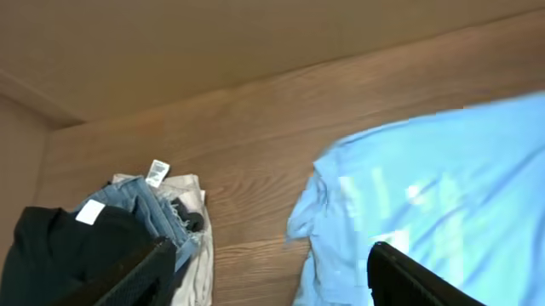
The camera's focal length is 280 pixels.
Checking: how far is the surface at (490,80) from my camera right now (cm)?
57.2
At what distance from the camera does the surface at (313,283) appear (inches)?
18.6
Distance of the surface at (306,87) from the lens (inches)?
25.3
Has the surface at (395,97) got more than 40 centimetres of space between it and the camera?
Yes.
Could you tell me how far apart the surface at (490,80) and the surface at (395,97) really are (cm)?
19.3
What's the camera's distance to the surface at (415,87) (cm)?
59.6
